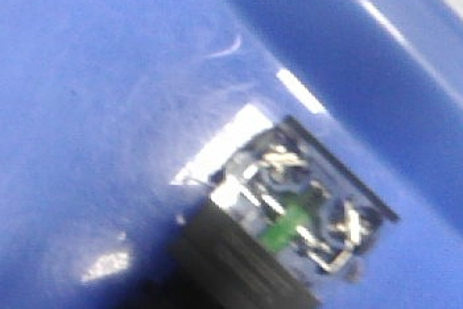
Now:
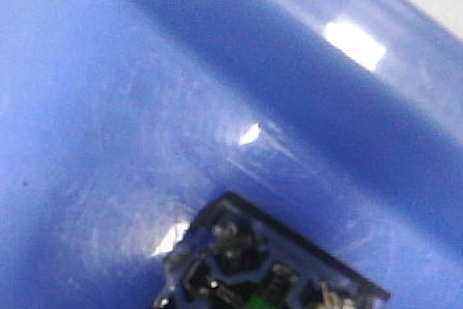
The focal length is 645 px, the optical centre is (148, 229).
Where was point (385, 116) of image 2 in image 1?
[385, 67]
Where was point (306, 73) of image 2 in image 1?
[328, 25]
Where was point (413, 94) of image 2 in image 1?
[411, 49]
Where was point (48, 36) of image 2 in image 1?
out of view
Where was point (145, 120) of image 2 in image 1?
[184, 53]
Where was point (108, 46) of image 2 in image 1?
out of view
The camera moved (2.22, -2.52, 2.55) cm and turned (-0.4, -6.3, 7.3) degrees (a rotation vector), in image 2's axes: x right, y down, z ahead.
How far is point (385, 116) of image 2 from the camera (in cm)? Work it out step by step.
Match in image 1: (385, 67)
Lens distortion: small
Corrected for the turn = (385, 67) rotated by (0.4, 6.3, -7.3) degrees = (445, 20)
Shift in y = 20 - 116 = -96 px
Pixels from centre = 20 - 229 = -209 px
Depth = (focal length * move down - pixels from centre * move ahead) / shift = (645 * (-2.52) - (-209) * 2.55) / (-96) = (-1625.4 - (-532.95)) / (-96) = -1092.45 / (-96) = 11.4 cm
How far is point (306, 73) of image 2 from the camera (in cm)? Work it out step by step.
Match in image 1: (328, 25)
Lens distortion: small
Corrected for the turn = (328, 25) rotated by (0.4, 6.3, -7.3) degrees = (378, -14)
Shift in y = -14 - 73 = -87 px
Pixels from centre = -14 - 229 = -243 px
Depth = (focal length * move down - pixels from centre * move ahead) / shift = (645 * (-2.52) - (-243) * 2.55) / (-87) = (-1625.4 - (-619.65)) / (-87) = -1005.75 / (-87) = 11.6 cm
